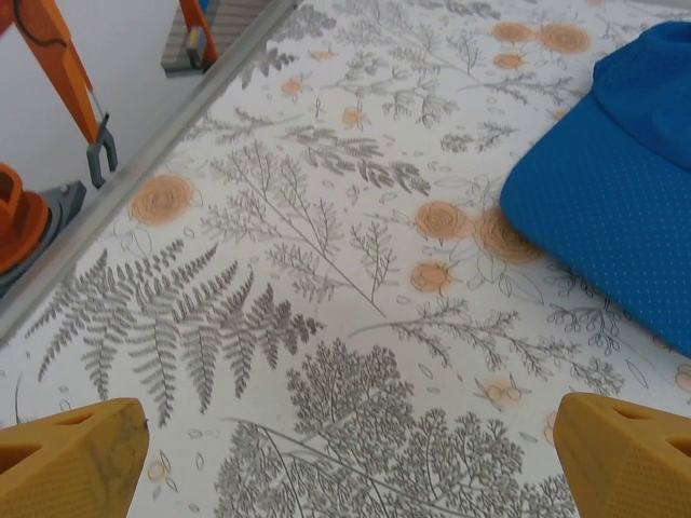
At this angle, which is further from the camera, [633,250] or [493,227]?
[493,227]

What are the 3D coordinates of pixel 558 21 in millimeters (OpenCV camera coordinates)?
(181, -198, 349)

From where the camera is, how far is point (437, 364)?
0.693 feet

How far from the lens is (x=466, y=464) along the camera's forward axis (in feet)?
0.616

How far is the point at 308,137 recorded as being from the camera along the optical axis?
295 millimetres

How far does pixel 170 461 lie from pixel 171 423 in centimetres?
1.7

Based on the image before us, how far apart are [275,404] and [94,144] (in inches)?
9.86

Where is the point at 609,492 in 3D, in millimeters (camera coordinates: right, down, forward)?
(49, 42, 76)

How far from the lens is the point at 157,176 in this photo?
0.935 ft

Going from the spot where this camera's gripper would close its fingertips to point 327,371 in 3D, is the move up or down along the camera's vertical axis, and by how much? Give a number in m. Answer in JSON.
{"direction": "down", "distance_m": 0.021}

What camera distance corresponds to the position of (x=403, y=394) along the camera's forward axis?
0.205 m

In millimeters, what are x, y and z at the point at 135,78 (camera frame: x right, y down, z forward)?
(-166, -146, 340)

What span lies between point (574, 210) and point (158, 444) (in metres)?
0.236

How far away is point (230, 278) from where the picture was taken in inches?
9.52

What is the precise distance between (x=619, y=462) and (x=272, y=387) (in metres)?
0.161

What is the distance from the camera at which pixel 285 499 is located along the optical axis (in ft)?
0.605

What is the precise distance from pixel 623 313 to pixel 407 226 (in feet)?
0.401

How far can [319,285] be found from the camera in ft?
0.777

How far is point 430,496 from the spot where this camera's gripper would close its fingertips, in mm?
118

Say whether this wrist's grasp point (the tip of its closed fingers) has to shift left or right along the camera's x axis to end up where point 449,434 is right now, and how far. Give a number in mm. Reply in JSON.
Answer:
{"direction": "right", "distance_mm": 48}

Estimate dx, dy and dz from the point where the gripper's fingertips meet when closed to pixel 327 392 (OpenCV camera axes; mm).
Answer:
(-8, 30, 113)

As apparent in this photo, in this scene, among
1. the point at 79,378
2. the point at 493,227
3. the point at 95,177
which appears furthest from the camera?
the point at 95,177

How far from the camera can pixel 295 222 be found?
0.259 meters

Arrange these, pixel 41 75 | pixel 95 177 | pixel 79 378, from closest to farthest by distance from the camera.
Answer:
pixel 79 378 → pixel 41 75 → pixel 95 177

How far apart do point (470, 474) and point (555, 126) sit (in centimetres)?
21.2

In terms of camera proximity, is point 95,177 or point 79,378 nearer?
point 79,378

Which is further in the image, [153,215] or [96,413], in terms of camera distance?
[153,215]
